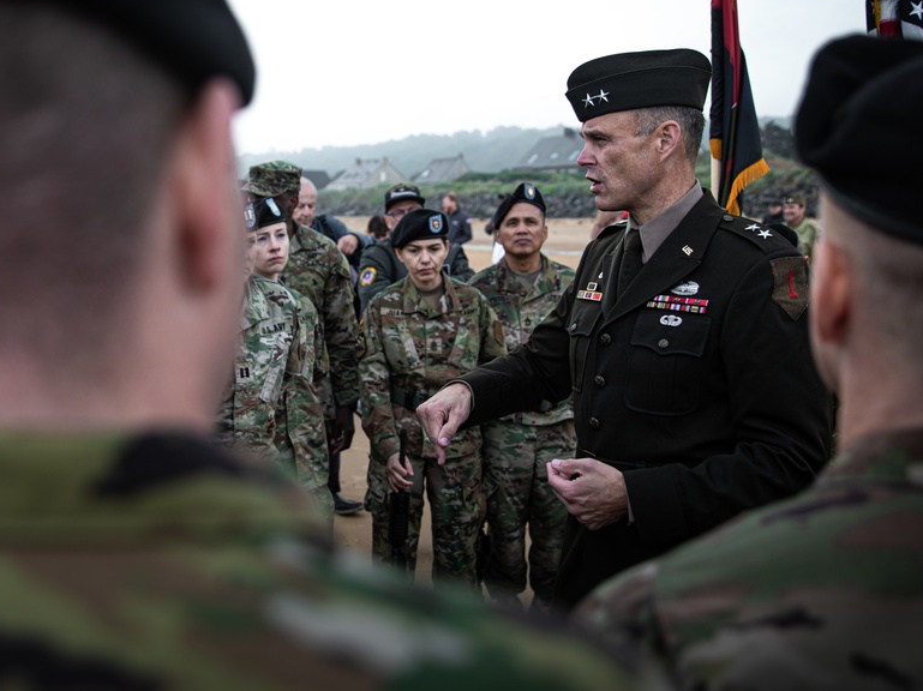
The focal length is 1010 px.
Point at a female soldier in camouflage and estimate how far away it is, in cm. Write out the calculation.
Position in the image: (406, 378)
Edge pixels: (420, 209), (435, 580)
Size in pixels = sqrt((435 - 420)^2 + (580 - 209)^2) = 371 px
Real size: about 147.1 cm
Depth = focal length * real size / size in pixels = 1010 * 147.1 / 371 = 400.5 cm
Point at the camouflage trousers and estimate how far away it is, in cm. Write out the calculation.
Position in the image: (522, 508)
Edge pixels: (517, 604), (525, 426)
Size in pixels = sqrt((525 - 517)^2 + (604 - 426)^2) = 178 px
Real size: about 71.0 cm
Depth = focal length * real size / size in pixels = 1010 * 71.0 / 178 = 402.9 cm
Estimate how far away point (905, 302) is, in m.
1.50
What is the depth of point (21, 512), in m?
1.17
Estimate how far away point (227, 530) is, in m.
1.19
